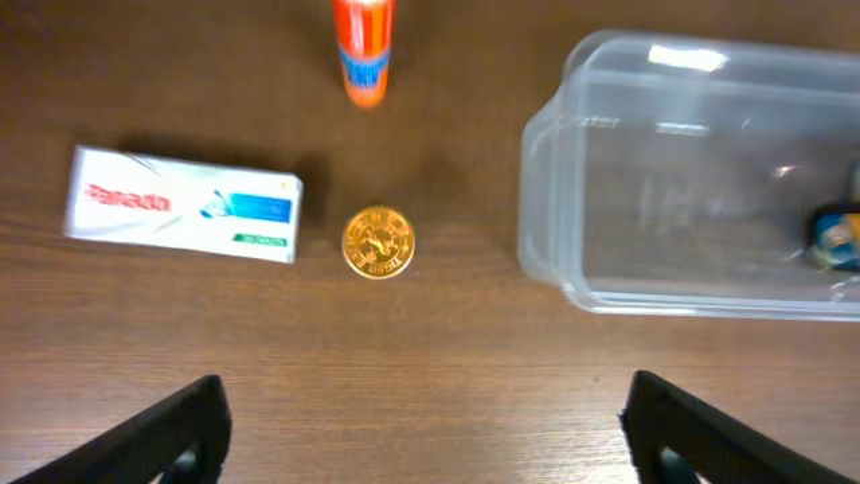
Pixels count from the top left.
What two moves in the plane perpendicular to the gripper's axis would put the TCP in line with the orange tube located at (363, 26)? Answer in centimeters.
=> Move the gripper 3.0 cm to the left and 7.4 cm up.
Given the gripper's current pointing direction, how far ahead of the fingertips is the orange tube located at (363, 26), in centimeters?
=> About 14.4 cm.
